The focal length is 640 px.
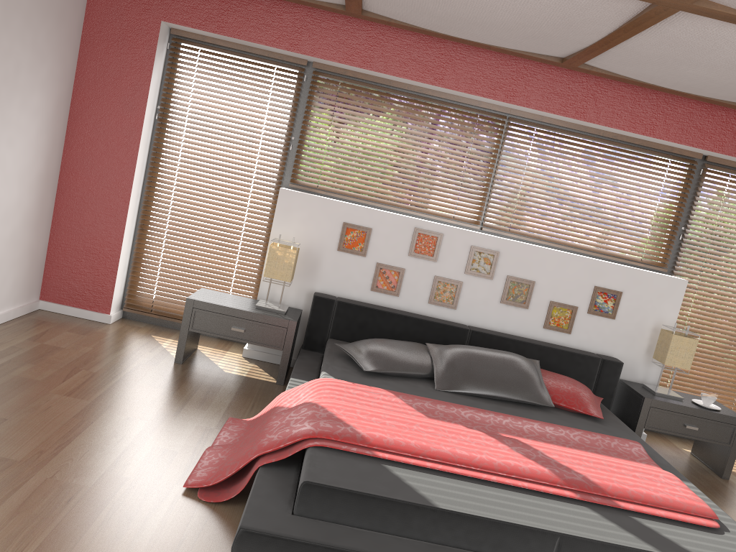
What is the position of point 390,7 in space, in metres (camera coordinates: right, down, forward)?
(0.13, -1.54, 3.66)

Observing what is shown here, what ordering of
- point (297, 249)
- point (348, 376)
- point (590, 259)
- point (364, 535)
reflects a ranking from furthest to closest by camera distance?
point (590, 259) > point (297, 249) > point (348, 376) > point (364, 535)

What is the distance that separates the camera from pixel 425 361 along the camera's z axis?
3.78m

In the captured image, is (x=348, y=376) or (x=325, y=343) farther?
(x=325, y=343)

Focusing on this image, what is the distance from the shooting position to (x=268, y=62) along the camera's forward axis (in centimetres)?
445

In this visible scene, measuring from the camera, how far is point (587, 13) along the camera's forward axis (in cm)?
302

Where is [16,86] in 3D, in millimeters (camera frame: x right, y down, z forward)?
(-1992, -1074, 3616)

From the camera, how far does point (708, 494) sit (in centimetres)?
382

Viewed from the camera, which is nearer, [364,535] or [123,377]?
[364,535]

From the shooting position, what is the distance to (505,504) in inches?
92.5

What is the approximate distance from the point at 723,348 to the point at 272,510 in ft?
13.2

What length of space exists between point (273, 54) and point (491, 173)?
176 cm

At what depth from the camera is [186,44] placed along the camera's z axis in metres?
4.49

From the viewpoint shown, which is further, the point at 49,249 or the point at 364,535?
the point at 49,249

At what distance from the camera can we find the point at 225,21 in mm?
4245

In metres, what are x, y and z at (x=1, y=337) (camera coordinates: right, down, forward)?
(-2.16, 0.36, 3.76)

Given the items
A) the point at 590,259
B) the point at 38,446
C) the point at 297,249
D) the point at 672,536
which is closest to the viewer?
the point at 672,536

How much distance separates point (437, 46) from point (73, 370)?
3039 millimetres

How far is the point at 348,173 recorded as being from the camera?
15.0 feet

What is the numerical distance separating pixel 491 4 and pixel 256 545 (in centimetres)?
262

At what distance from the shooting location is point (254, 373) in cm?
415

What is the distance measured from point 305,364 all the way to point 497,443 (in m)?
1.48

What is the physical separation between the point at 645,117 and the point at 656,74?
2.30 feet
